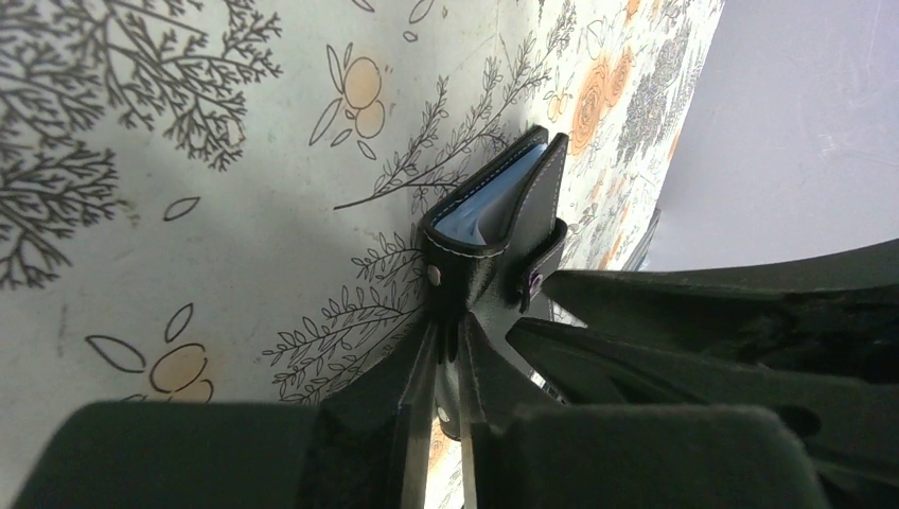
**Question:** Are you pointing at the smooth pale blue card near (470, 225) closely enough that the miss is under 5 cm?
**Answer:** Yep.

